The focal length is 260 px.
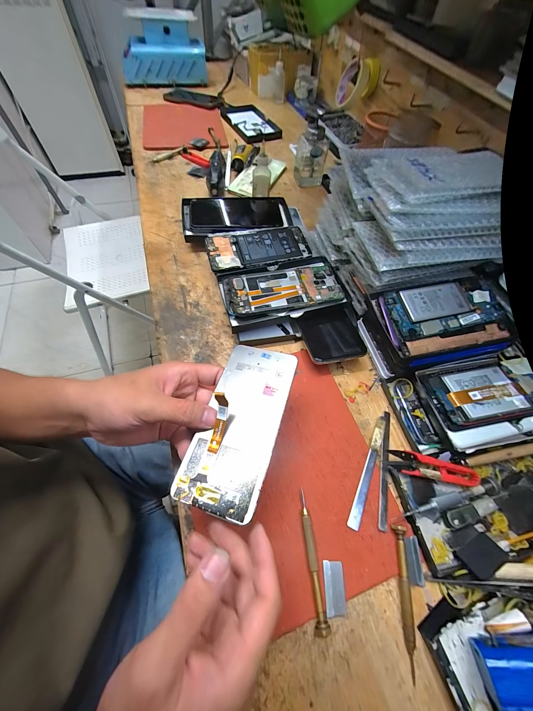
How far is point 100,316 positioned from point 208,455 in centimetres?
121.9

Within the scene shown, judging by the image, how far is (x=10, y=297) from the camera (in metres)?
1.183

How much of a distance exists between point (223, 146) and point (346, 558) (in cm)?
80.8

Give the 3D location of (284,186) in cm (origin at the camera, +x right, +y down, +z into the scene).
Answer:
(3.9, -36.6, 57.3)

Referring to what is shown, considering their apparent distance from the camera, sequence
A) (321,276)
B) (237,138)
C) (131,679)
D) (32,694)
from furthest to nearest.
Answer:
(237,138) > (321,276) > (32,694) > (131,679)

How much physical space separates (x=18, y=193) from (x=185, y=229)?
157.6 cm

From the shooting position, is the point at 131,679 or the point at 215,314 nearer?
the point at 131,679

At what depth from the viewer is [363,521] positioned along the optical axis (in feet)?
0.884

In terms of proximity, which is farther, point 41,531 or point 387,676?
point 41,531

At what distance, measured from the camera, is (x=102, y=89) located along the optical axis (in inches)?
64.42

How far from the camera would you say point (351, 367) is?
36.3cm

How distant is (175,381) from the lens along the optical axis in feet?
0.830

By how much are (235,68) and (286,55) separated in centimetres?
14.8

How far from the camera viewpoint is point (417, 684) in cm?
21.8

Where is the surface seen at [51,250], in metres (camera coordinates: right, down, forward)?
(-1.028, -0.504, 1.265)

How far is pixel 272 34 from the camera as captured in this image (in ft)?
2.226

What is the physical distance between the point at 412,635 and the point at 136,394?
0.315 meters

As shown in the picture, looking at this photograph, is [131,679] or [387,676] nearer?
[131,679]

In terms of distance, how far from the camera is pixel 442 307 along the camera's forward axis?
0.328 m

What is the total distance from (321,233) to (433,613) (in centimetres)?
48.9

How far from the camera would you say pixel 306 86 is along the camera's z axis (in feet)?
2.289

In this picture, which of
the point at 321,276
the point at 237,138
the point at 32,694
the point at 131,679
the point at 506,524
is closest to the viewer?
the point at 131,679

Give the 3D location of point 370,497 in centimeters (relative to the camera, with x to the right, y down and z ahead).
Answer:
(11.1, 15.1, 28.0)
